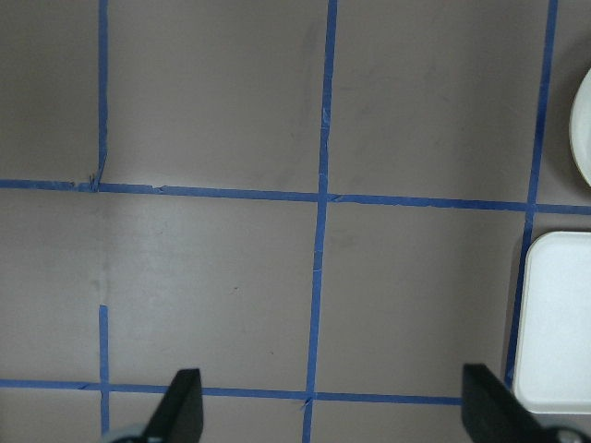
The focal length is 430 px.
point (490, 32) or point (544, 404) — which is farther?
point (544, 404)

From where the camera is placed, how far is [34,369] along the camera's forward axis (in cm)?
51.1

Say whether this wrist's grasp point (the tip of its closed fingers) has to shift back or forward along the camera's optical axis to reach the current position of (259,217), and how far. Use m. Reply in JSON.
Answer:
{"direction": "forward", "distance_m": 0.328}

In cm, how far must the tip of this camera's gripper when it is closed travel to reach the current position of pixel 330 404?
39.8

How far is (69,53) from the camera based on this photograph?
1.511ft

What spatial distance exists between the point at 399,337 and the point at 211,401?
240mm

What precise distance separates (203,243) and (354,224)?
0.17 meters

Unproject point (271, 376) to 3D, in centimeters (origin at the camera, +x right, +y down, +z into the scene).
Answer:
(-3.1, 18.6, 51.6)

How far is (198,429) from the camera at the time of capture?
0.459 feet

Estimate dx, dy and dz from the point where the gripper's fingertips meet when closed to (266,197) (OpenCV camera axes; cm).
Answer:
(-4.7, -8.5, 32.5)

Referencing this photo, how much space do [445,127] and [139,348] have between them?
1.426ft

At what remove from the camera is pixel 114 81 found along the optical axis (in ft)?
1.53

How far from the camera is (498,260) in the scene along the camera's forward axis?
49.8cm

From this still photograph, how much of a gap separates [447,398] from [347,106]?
1.208 feet

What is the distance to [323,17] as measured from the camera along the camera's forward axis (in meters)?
0.46

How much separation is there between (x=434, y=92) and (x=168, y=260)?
1.157ft

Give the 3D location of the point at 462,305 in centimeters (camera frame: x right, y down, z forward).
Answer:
(19.4, 9.8, 50.6)

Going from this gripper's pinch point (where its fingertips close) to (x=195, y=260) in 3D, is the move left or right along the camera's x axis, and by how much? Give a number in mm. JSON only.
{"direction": "left", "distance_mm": 129}

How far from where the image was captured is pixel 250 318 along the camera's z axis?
50.5cm

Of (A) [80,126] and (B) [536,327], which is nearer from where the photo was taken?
(A) [80,126]

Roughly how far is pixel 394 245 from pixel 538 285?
0.18m

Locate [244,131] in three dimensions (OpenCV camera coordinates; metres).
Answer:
(-0.059, -0.100, 0.474)

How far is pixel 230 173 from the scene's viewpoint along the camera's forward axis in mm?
481

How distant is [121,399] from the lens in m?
0.52

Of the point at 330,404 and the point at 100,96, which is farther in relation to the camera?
the point at 330,404
